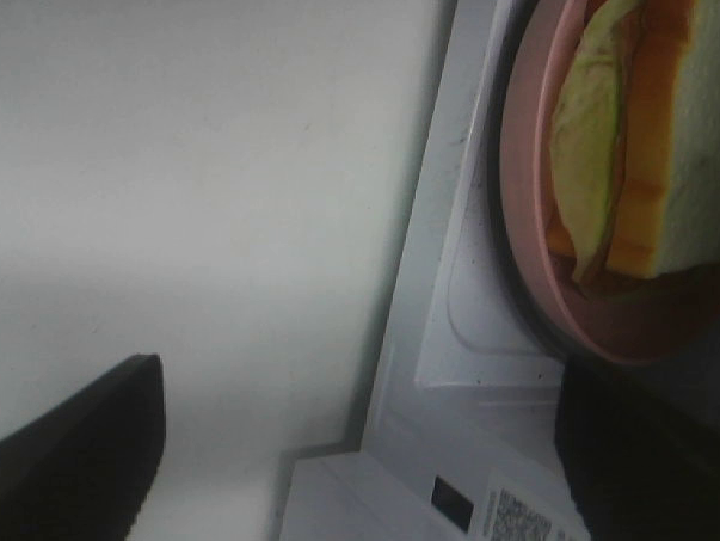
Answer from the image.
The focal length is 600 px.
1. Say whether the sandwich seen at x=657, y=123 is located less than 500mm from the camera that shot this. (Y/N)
Y
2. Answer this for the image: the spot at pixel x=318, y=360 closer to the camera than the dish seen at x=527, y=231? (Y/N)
N
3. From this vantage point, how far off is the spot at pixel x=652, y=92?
Relative to the camera, the spot at pixel x=652, y=92 sits at a depth of 262mm.
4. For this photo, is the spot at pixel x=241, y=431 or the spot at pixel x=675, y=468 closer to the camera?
Between the spot at pixel x=241, y=431 and the spot at pixel x=675, y=468, the one that comes first in depth is the spot at pixel x=675, y=468.
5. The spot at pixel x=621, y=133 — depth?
Measured from the camera, the spot at pixel x=621, y=133 is 270mm away.
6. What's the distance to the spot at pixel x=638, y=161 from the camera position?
From the lens, the spot at pixel x=638, y=161 is about 271mm away.
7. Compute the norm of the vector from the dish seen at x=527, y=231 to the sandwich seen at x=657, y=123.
The 3D distance between the dish seen at x=527, y=231 and the sandwich seen at x=657, y=123 comes to 82mm.
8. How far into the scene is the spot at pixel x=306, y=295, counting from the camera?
Measured from the camera, the spot at pixel x=306, y=295 is 281mm away.
